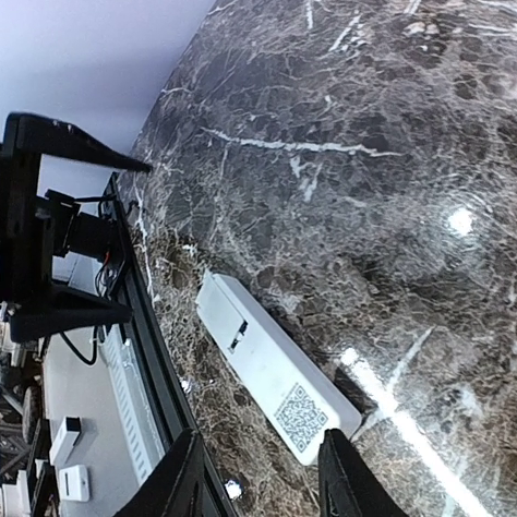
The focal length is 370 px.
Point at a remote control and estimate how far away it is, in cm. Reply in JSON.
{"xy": [275, 371], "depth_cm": 19.6}
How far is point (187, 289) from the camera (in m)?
0.34
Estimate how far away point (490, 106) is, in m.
0.15
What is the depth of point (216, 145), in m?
0.37
